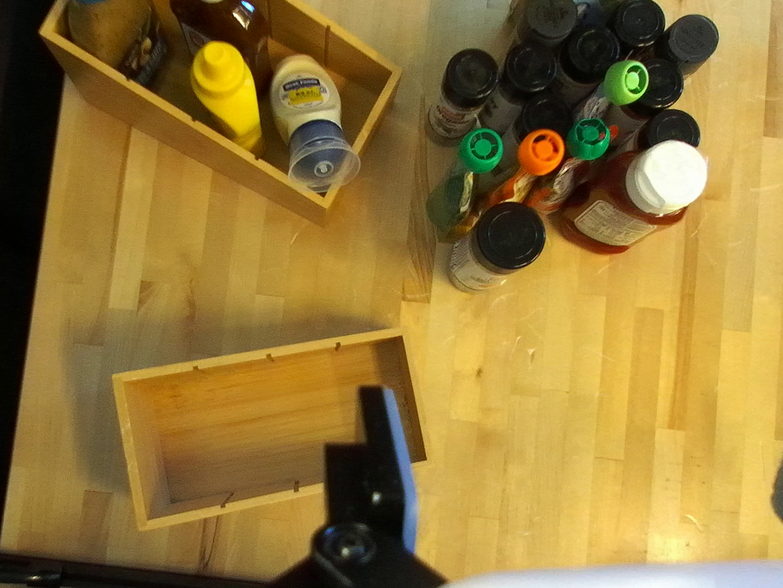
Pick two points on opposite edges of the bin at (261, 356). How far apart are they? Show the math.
Actual span ≈ 26.3 cm
Edges: (124, 453), (415, 403)
Span in pixels = sqrt((415 - 124)^2 + (453 - 403)^2) = 295 px
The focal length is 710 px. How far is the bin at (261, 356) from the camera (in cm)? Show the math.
Depth = focal length * actual span / span in pixels = 710 * 26.3 / 295 = 63.3 cm
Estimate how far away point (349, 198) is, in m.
0.69
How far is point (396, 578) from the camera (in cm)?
9.8
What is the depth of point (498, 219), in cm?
56.3
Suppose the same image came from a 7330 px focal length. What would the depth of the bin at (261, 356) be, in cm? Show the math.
Depth = focal length * actual span / span in pixels = 7330 * 26.3 / 295 = 653.5 cm
